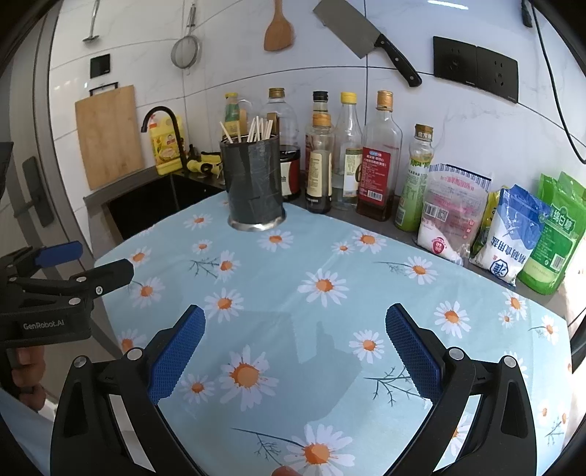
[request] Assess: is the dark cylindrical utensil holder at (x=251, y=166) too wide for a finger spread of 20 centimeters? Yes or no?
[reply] no
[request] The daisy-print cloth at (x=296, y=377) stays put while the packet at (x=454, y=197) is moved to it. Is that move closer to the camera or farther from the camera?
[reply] closer
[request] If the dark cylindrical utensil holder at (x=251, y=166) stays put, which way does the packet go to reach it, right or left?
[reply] left
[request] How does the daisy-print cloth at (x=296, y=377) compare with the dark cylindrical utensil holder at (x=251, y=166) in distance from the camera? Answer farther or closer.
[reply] closer
